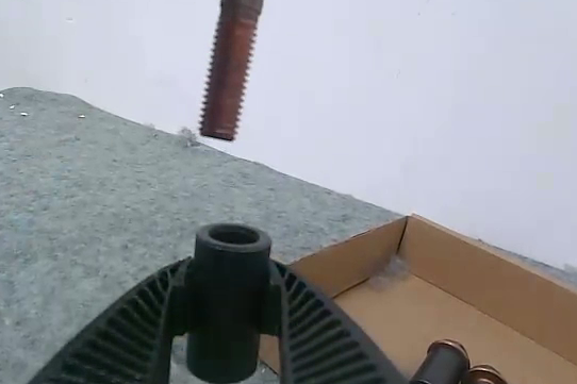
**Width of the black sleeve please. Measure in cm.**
2.0

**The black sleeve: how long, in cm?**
4.0

